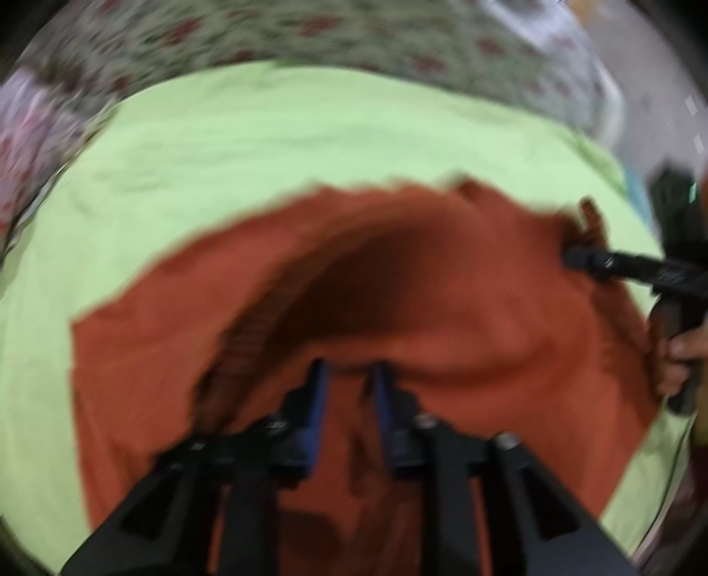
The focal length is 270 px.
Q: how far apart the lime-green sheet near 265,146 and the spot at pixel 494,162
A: 27.6 centimeters
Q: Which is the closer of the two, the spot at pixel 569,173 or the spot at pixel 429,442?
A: the spot at pixel 429,442
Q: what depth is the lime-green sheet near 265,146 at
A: 21.3 centimeters
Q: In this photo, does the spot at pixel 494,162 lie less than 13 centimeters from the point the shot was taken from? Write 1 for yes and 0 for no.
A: 0
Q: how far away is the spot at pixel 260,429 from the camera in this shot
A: 7.4 centimeters
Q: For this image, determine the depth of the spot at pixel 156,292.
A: 12.6 centimeters
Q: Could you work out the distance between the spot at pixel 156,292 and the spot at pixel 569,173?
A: 61.8 centimeters
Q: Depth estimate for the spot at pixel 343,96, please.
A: 26.6 centimeters
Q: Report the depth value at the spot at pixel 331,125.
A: 24.3 centimeters
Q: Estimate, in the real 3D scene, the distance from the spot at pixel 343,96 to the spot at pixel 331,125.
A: 7.0 centimeters
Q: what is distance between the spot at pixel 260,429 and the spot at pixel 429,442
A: 5.1 centimeters
